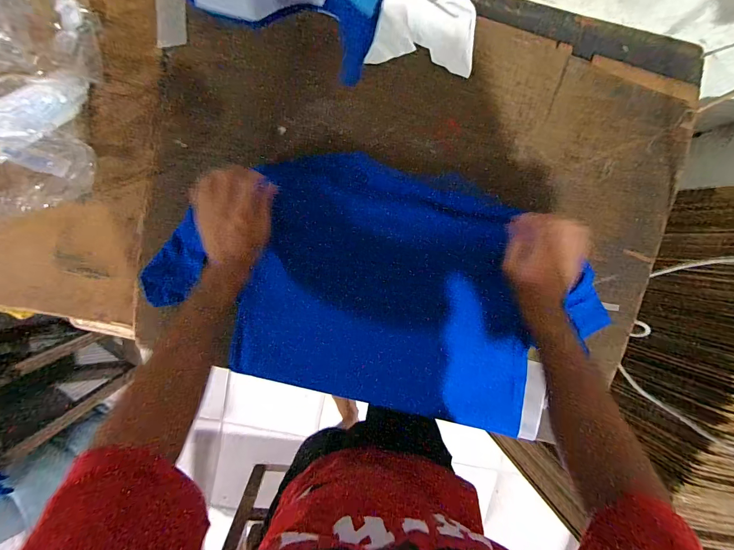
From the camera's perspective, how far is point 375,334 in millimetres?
589

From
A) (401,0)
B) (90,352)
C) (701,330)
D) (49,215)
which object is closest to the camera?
(401,0)

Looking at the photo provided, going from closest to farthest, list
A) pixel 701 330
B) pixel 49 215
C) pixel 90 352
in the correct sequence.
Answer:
1. pixel 49 215
2. pixel 701 330
3. pixel 90 352

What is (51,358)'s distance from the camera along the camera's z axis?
0.99 meters

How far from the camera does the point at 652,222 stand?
52.2 centimetres

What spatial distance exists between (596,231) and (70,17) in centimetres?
83.5

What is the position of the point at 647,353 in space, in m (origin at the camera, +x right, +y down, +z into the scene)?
(0.546, 0.154, 0.642)

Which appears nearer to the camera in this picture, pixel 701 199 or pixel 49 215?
pixel 49 215

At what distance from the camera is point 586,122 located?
0.51 meters

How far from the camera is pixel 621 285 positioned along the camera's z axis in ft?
1.77

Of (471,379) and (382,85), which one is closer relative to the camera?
(382,85)

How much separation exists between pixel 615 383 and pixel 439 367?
16.17 inches

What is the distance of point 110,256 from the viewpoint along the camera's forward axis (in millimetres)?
524

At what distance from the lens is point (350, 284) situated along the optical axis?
57.9cm

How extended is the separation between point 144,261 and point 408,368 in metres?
0.46

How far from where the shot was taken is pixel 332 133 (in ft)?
1.65

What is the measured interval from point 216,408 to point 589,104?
1.49 meters

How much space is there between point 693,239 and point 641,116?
0.947 ft

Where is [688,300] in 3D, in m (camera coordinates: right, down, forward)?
(0.574, 0.046, 0.587)

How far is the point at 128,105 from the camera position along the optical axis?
49.4cm

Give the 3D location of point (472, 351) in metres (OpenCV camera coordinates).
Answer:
(0.179, 0.129, 0.560)

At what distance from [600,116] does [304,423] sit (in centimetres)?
156.7

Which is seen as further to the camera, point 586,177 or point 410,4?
point 586,177
